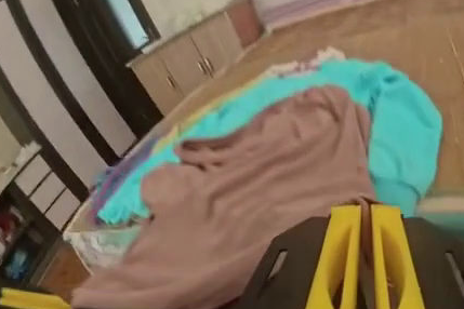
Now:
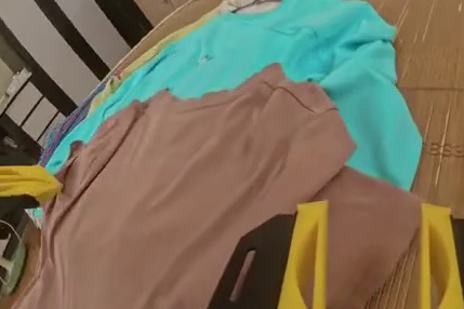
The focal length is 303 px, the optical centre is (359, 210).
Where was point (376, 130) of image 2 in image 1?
[420, 109]
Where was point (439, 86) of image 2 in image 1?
[442, 97]
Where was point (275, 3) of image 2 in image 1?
[313, 70]
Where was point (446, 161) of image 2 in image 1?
[457, 122]
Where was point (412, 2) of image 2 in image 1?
[410, 61]
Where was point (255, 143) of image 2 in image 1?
[356, 120]
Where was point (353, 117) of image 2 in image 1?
[406, 106]
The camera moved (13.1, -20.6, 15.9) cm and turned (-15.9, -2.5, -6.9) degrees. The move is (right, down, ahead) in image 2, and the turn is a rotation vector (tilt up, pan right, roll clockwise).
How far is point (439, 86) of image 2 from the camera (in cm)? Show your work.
Same point in image 1: (442, 97)
Lens distortion: too large to triangulate
Estimated depth ~ 31.2 cm
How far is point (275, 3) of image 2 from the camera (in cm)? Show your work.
Same point in image 1: (313, 70)
Lens distortion: too large to triangulate
Estimated depth ~ 51.0 cm
